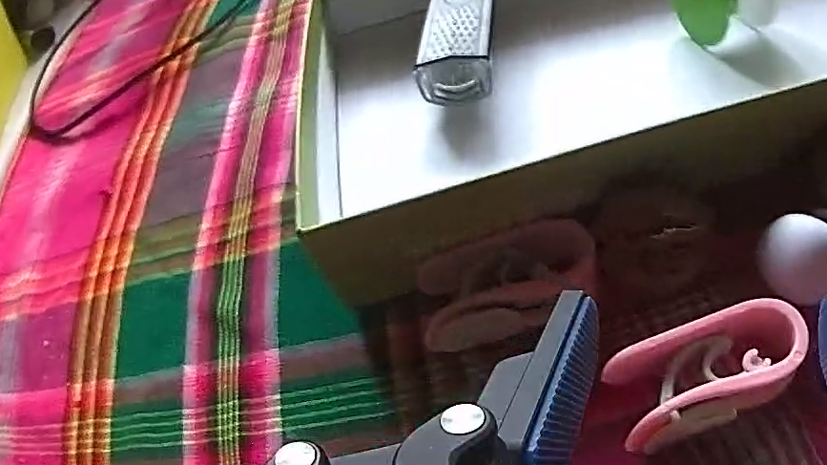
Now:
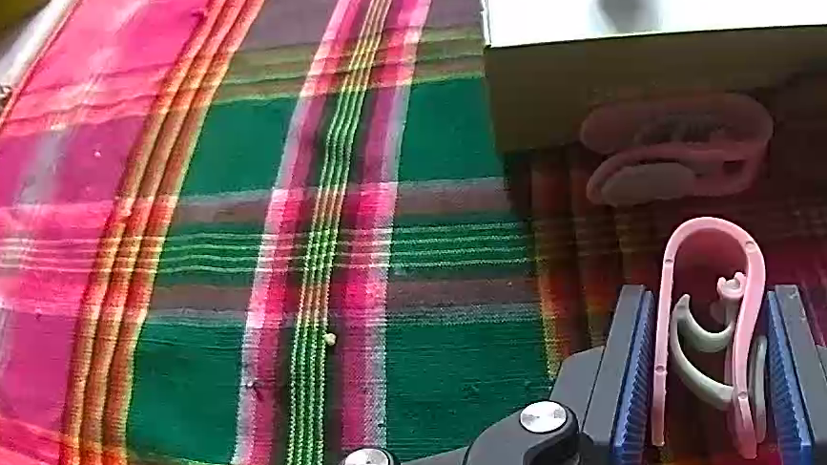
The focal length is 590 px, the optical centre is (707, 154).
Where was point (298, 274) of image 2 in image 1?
[214, 444]
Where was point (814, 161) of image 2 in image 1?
[643, 276]
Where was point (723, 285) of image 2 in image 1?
hidden
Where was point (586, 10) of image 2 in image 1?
[422, 143]
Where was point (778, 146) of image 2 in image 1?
[610, 265]
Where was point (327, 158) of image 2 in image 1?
[221, 330]
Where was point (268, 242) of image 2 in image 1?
[188, 416]
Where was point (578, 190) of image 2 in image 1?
[424, 339]
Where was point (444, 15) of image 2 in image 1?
hidden
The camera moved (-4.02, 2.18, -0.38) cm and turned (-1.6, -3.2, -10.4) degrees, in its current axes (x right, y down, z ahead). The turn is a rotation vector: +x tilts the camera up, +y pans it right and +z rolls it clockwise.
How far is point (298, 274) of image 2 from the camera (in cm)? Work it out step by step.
Match in image 1: (214, 444)
Lens distortion: too large to triangulate
Depth ≈ 11.6 cm
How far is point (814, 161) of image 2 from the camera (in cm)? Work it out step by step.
Match in image 1: (643, 276)
Lens distortion: small
Without the rotation = (643, 276) rotated by (1.6, 3.2, 10.4) degrees = (657, 248)
Parallax in x = 657 − 814 = -157 px
Pixels from centre = 657 − 707 = -50 px
Depth = (focal length × move right − pixels from centre × move ahead) ÷ parallax = (590 × (-4.02) − (-50) × (-0.38)) ÷ (-157) = (-2371.8 − 19) ÷ (-157) = -2390.8 ÷ (-157) = 15.2 cm
